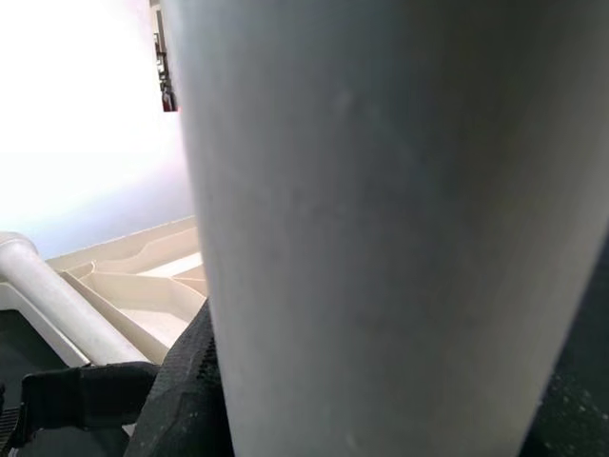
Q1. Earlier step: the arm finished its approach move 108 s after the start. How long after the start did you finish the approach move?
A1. 108 s

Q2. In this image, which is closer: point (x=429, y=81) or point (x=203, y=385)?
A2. Point (x=429, y=81)

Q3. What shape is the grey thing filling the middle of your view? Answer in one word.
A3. Cylindrical

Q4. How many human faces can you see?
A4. None

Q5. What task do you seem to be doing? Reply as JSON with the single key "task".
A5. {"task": "grasping or holding a smooth grey object"}

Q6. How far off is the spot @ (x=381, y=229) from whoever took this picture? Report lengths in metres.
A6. 0.050 metres

